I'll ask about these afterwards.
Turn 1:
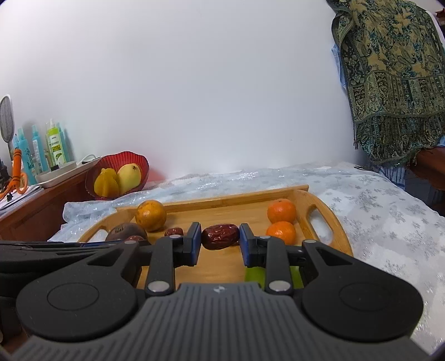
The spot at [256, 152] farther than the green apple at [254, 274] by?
22 inches
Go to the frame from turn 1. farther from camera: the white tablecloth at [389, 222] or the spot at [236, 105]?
the spot at [236, 105]
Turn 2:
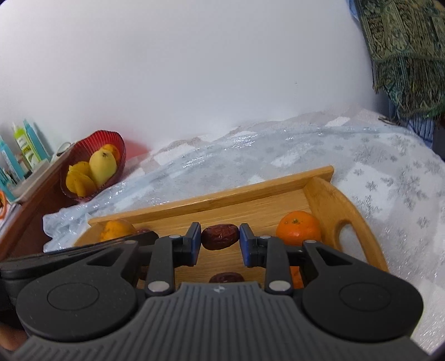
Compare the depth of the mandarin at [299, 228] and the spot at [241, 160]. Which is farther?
the spot at [241, 160]
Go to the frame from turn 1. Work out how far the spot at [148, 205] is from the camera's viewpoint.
13 inches
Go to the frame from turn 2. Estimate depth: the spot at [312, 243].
3 inches
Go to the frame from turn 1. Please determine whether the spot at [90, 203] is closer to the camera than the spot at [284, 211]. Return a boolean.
false
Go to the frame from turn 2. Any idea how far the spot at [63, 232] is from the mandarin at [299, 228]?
19 inches
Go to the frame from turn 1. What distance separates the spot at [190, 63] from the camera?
24 inches
